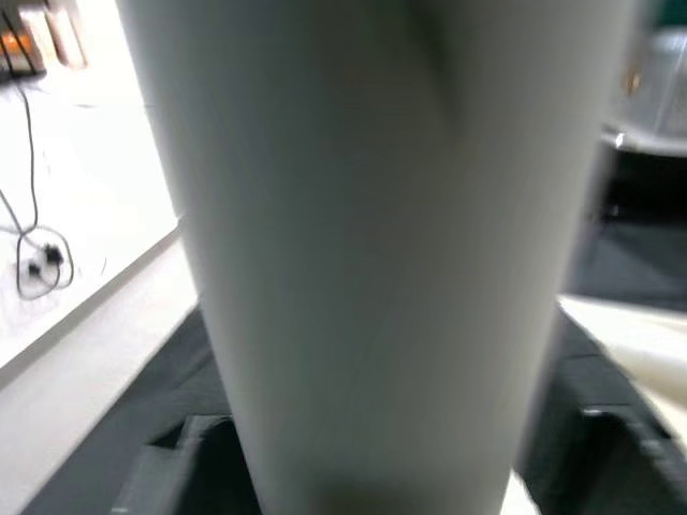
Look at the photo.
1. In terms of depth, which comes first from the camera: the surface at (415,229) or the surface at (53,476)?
The surface at (415,229).
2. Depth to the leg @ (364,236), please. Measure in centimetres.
4.8 centimeters.
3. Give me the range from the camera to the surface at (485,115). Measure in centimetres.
4.4 centimeters.
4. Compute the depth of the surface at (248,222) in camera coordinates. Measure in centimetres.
5.0 centimeters.
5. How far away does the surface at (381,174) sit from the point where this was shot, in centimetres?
4.5 centimeters.
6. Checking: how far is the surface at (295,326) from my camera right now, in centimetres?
5.5 centimeters.
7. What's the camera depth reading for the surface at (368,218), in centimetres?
4.7 centimeters.
